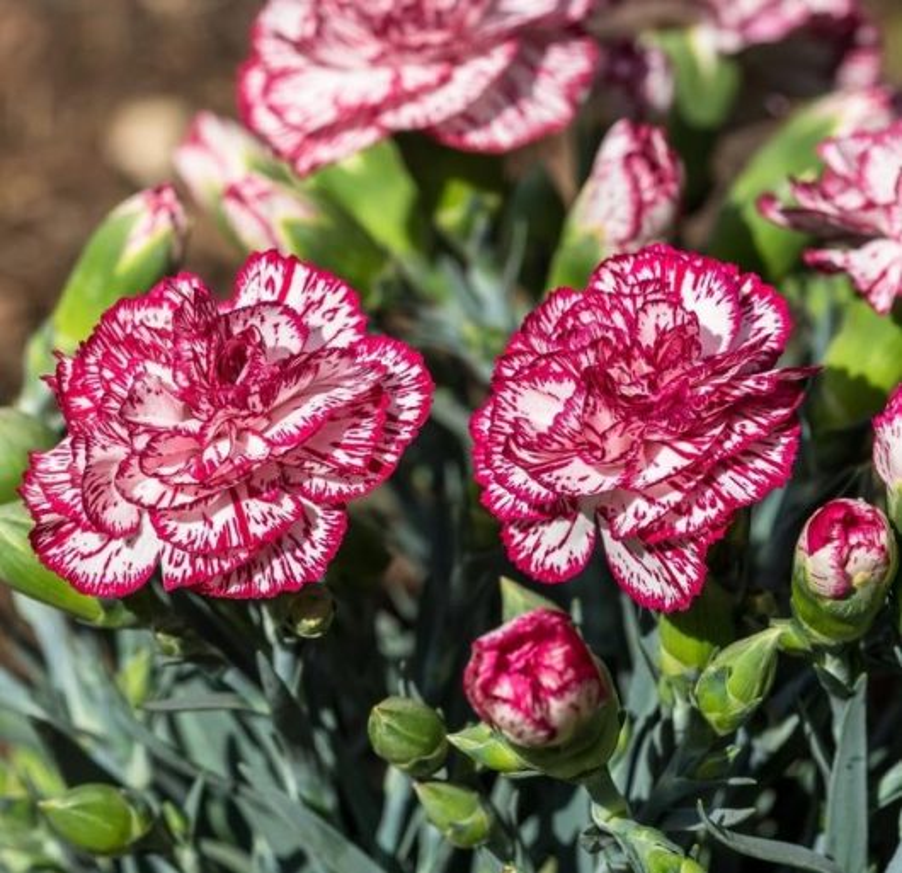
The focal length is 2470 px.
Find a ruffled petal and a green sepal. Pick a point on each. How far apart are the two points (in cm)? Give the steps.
Ruffled petal: pixel (526, 97), depth ≈ 37.2 cm
Green sepal: pixel (113, 271), depth ≈ 35.3 cm
Offset across the image ≈ 6.6 cm
Depth offset = 37.2 - 35.3 = 1.9 cm
Total distance = sqrt(offset across the image^2 + depth offset^2) = sqrt(6.6^2 + 1.9^2) = 6.9 cm
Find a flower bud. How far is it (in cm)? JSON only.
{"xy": [545, 693], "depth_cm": 27.3}
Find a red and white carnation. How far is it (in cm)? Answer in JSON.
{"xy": [220, 436], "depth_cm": 29.2}
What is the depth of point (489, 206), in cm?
39.6
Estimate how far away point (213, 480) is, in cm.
28.7
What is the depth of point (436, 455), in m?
0.400
